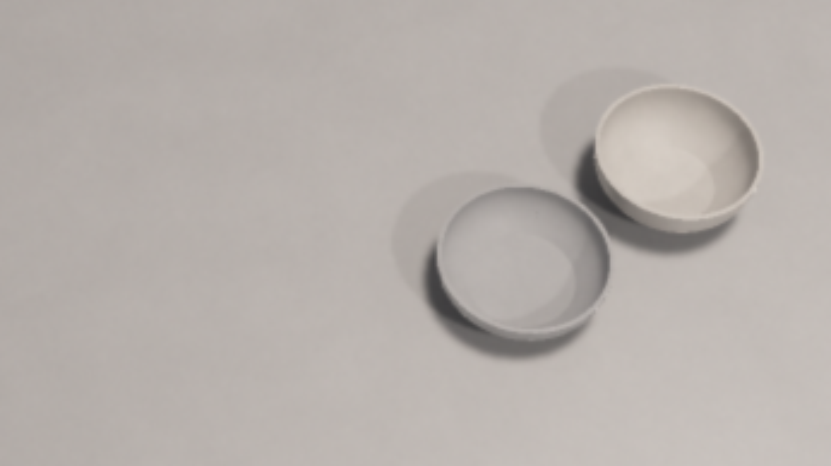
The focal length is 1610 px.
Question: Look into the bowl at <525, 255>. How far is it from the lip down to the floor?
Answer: 3.0 centimeters

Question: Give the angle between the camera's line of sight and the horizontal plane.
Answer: 57 deg

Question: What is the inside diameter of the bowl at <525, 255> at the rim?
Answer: 11.3 centimeters

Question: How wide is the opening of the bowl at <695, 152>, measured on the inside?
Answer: 11.0 centimeters

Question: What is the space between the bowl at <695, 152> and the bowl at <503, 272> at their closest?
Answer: 2.0 centimeters

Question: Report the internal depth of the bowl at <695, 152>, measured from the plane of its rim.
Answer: 4.1 centimeters

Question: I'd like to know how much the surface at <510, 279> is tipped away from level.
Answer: 0 deg

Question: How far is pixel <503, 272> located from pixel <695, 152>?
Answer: 17.8 centimeters

